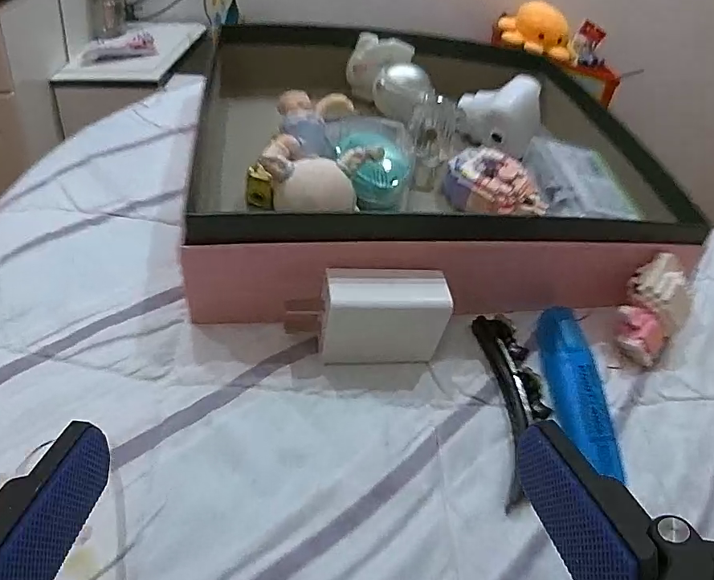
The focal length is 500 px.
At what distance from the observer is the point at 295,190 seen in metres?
0.222

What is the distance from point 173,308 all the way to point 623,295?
235 millimetres

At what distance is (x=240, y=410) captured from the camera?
0.181 meters

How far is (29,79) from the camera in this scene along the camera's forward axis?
855 millimetres

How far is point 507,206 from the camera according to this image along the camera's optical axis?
10.51 inches

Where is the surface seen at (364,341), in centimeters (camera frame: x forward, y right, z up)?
(19.6, 0.3, -2.0)

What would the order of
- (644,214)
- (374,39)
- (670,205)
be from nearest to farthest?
(670,205) < (644,214) < (374,39)

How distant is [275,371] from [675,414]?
0.648 feet

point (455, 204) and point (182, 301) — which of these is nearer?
point (182, 301)

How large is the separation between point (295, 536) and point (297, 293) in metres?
0.097

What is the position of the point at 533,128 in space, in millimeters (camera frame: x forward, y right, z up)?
(310, 122, 108)

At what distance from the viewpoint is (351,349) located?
19.9 cm

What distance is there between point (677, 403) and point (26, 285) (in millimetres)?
330

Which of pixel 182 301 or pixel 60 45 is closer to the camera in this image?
pixel 182 301

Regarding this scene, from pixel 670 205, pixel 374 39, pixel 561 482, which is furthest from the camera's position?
pixel 374 39

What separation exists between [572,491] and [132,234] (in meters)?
0.228

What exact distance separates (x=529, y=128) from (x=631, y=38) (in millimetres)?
1291

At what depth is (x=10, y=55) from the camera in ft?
2.499

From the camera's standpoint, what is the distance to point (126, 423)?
16.7cm

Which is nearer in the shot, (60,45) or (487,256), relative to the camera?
(487,256)

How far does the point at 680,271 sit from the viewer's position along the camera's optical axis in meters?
0.222

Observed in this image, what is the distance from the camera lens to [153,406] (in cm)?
17.4

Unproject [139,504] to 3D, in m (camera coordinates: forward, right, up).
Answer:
(0.147, -0.073, -0.074)
